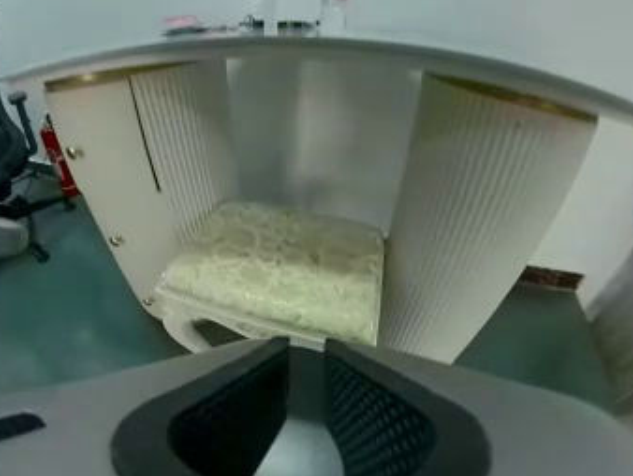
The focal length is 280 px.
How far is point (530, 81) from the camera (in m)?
0.210
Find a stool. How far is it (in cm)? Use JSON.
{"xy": [276, 265], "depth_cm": 42.8}
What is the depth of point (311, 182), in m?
0.939
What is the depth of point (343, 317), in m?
0.371
